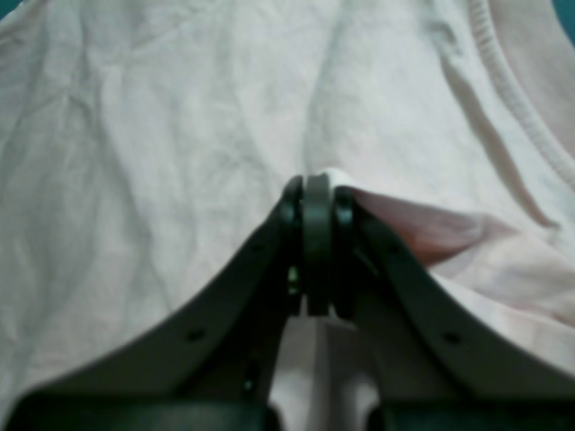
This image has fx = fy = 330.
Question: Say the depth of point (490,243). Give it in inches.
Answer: 4.1 in.

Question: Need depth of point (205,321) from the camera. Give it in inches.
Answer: 2.4 in.

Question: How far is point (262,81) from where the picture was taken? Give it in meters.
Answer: 0.171 m.

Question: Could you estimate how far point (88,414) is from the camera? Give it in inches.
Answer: 1.6 in.

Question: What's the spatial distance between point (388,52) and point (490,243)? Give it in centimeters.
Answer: 9.4 cm.

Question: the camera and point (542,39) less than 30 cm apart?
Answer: Yes.

